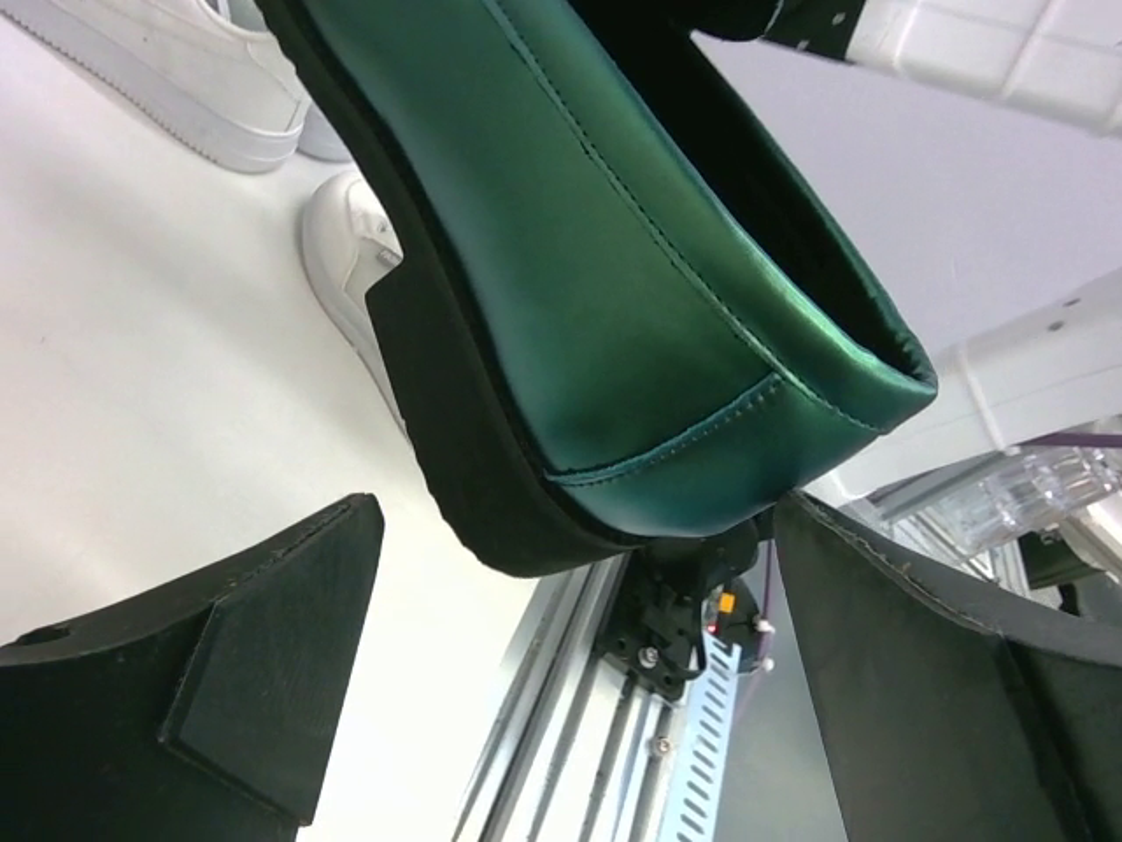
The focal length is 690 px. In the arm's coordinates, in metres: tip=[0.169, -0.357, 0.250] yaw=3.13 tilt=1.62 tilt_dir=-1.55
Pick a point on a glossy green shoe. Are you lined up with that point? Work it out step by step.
Glossy green shoe: pixel (637, 337)
Where the gripper would land, going straight down: (574, 510)
Offset right in the picture ~ -0.011 m (measured in the arm's xy plane; from this camera angle, the point appears right of the landing spot)
Offset up in the picture ~ 0.013 m
Picture right, in the arm's axes = (cos(yaw), sin(yaw)) = (cos(3.13), sin(3.13)) = (-1.000, 0.012)
Picture up, in the arm's axes = (-sin(yaw), cos(yaw)) = (-0.012, -1.000)
Move = offset right * picture right + offset up * picture up = -0.011 * (-1.000, 0.012) + 0.013 * (-0.012, -1.000) = (0.011, -0.013) m
Goal = tip + move = (0.169, -0.357) + (0.011, -0.013) = (0.180, -0.370) m
Distance to move = sqrt(0.011**2 + (-0.013)**2) = 0.017 m
Lined up (within 0.02 m)? 0.017 < 0.02, so yes
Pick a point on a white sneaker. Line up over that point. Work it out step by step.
White sneaker: pixel (216, 79)
Where the gripper would land, going straight down: (574, 510)
Offset right in the picture ~ -0.170 m
Offset up in the picture ~ 0.362 m
Picture right, in the arm's axes = (cos(yaw), sin(yaw)) = (cos(3.13), sin(3.13)) = (-1.000, 0.012)
Picture up, in the arm's axes = (-sin(yaw), cos(yaw)) = (-0.012, -1.000)
Move = offset right * picture right + offset up * picture up = -0.170 * (-1.000, 0.012) + 0.362 * (-0.012, -1.000) = (0.166, -0.364) m
Goal = tip + move = (0.169, -0.357) + (0.166, -0.364) = (0.335, -0.721) m
Distance to move = sqrt(0.166**2 + (-0.364)**2) = 0.400 m
Lined up already (within 0.02 m)? 0.400 >= 0.02, so no
